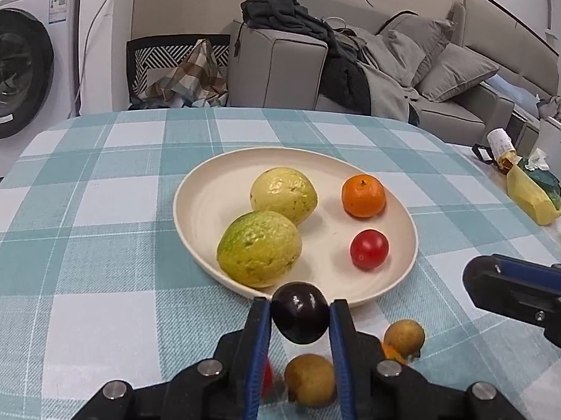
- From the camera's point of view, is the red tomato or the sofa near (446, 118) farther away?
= sofa
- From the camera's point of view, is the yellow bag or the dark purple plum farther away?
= yellow bag
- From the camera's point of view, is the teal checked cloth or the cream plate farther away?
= cream plate
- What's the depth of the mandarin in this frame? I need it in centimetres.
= 27.0
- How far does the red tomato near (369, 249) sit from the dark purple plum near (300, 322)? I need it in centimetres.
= 12.1
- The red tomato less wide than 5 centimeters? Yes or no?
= Yes
